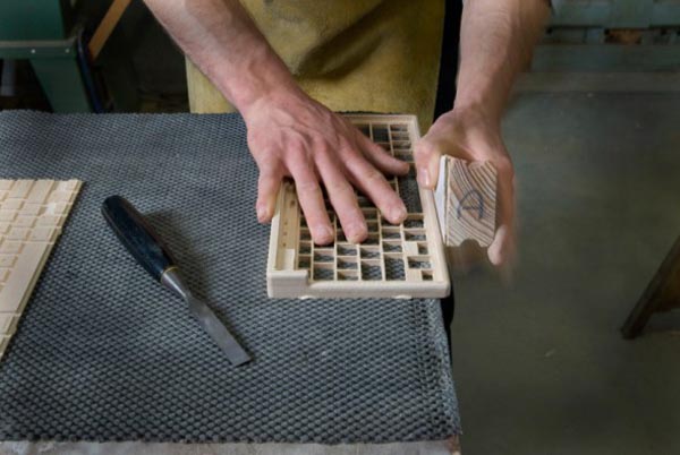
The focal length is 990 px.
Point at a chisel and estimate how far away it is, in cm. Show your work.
Position in the image: (166, 268)
Endpoints: (107, 198), (243, 363)
Apparent span = sqrt((243 - 107)^2 + (363 - 198)^2) = 214 px
True span ≈ 21.5 cm
Depth = focal length * true span / apparent span = 990 * 21.5 / 214 = 99.5 cm
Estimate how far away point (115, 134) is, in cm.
118.0
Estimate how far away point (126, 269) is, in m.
1.00
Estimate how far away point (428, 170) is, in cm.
102.6
